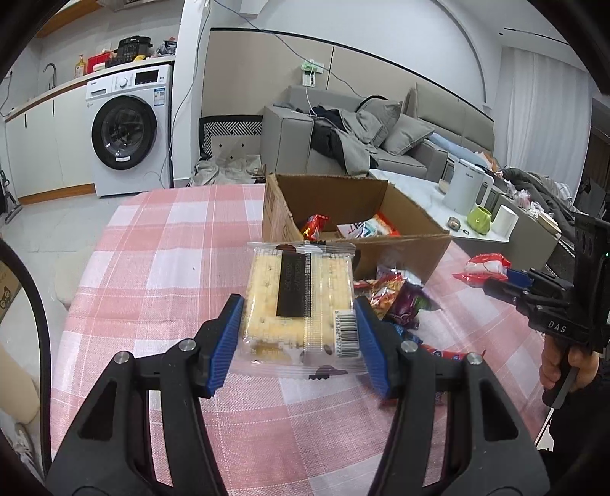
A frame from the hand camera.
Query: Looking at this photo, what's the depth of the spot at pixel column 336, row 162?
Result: I'd estimate 71.8 in.
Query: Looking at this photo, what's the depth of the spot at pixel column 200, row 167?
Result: I'd estimate 80.2 in.
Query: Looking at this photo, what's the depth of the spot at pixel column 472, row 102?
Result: I'd estimate 112.0 in.
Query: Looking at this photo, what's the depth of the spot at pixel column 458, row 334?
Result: I'd estimate 11.5 in.
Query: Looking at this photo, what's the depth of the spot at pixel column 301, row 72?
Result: I'd estimate 88.9 in.
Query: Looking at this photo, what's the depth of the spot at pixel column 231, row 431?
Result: I'd estimate 6.7 in.
